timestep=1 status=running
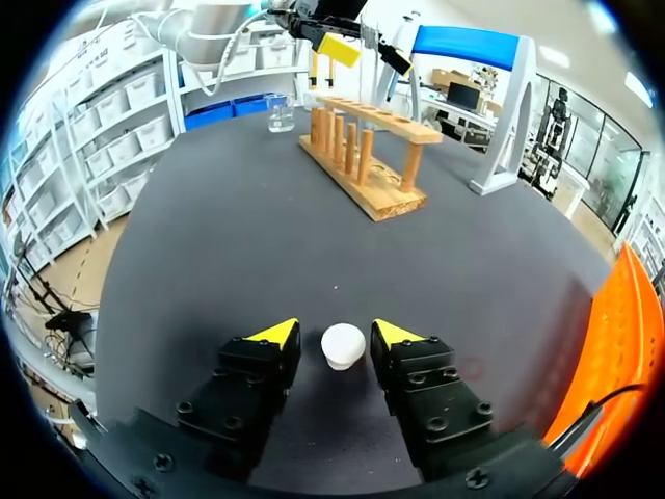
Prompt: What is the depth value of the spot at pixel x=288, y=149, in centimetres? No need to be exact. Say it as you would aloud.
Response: thirty-four centimetres

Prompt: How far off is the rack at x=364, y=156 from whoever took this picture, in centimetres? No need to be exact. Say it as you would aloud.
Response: twenty centimetres

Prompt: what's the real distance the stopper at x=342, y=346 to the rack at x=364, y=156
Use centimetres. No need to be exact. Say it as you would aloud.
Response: seventeen centimetres

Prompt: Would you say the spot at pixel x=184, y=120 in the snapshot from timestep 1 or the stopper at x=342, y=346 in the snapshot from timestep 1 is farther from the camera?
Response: the spot at pixel x=184, y=120 in the snapshot from timestep 1

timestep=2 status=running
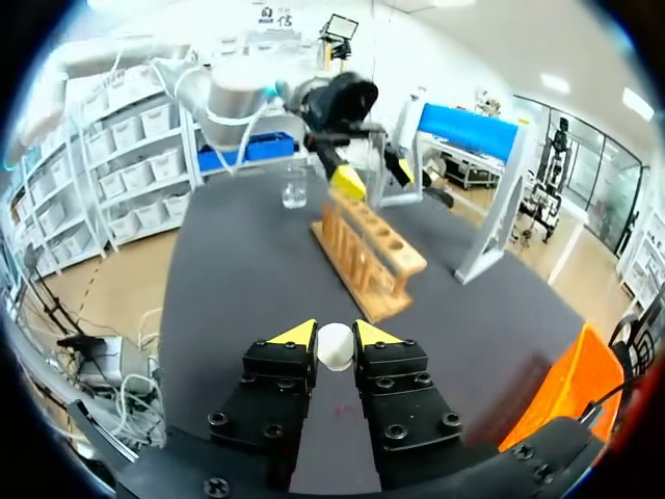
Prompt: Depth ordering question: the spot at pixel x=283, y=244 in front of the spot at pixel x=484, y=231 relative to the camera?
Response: no

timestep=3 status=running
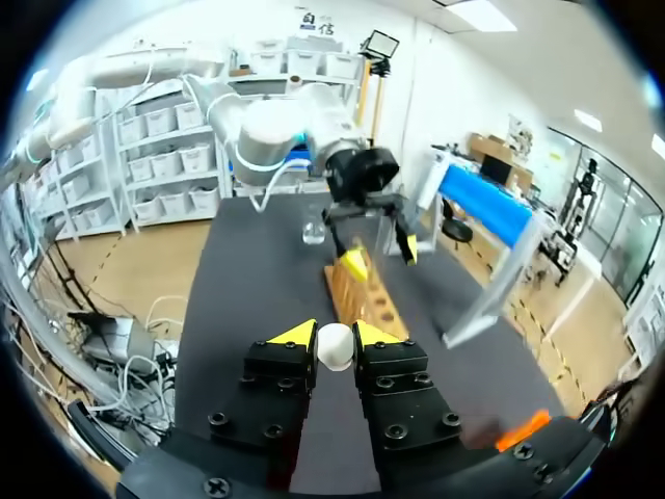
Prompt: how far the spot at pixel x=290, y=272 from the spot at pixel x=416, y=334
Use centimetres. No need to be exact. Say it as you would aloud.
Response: twenty-nine centimetres

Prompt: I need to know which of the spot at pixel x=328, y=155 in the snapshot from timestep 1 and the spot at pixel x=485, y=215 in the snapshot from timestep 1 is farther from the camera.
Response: the spot at pixel x=328, y=155 in the snapshot from timestep 1

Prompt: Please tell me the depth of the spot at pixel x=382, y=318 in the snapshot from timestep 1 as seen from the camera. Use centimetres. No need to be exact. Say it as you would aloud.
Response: thirteen centimetres

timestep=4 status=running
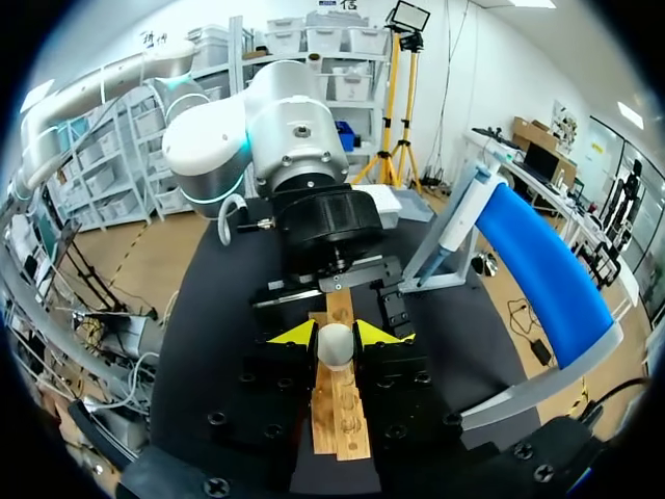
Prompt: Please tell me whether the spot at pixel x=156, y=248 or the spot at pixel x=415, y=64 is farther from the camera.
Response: the spot at pixel x=156, y=248

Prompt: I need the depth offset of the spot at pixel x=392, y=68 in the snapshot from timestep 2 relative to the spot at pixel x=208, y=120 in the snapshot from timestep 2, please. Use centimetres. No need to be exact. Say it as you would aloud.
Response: one hundred eighty-three centimetres

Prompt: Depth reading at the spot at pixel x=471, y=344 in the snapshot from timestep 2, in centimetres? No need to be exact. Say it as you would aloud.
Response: twenty-three centimetres

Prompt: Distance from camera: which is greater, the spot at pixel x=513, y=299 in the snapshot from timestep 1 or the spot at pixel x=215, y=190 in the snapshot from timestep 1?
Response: the spot at pixel x=215, y=190 in the snapshot from timestep 1

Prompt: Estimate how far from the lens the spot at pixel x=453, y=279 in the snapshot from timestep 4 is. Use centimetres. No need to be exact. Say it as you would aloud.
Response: forty-two centimetres

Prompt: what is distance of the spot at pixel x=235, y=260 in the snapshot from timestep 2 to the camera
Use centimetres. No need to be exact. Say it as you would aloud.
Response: thirty-six centimetres

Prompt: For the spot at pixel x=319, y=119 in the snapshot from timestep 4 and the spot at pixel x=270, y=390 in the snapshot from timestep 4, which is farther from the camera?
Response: the spot at pixel x=319, y=119 in the snapshot from timestep 4

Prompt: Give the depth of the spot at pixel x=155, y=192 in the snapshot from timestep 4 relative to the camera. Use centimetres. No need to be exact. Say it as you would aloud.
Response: one hundred seventy-five centimetres

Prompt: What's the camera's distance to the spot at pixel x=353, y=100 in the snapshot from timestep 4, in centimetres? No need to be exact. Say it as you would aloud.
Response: one hundred forty-five centimetres

